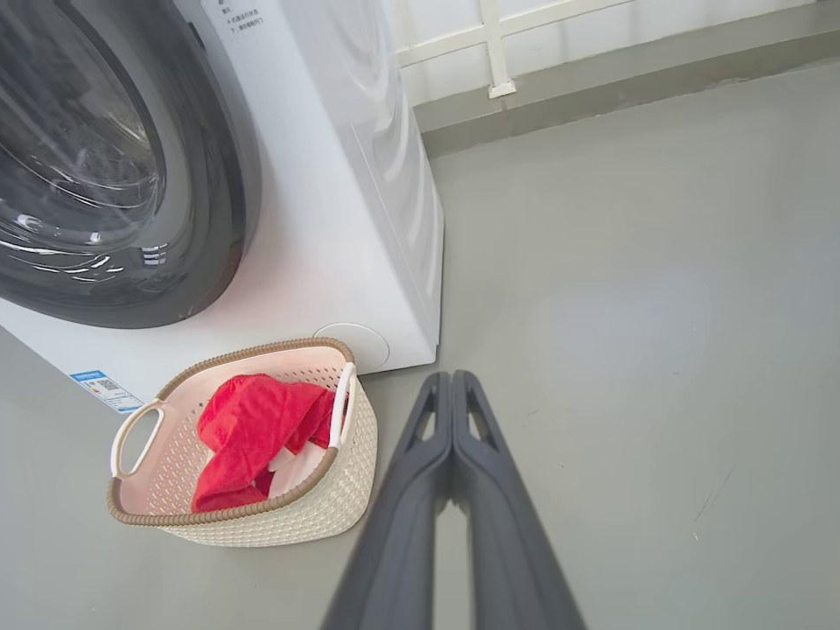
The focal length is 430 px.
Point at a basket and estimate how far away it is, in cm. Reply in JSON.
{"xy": [318, 508], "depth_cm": 39.6}
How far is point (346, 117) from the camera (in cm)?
41.1
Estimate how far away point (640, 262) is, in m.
0.637
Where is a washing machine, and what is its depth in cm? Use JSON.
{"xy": [155, 180], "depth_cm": 41.0}
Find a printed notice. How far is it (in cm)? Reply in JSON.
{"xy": [93, 379], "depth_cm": 64.3}
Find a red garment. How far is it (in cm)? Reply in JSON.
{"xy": [264, 414], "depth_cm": 45.6}
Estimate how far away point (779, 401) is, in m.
0.425
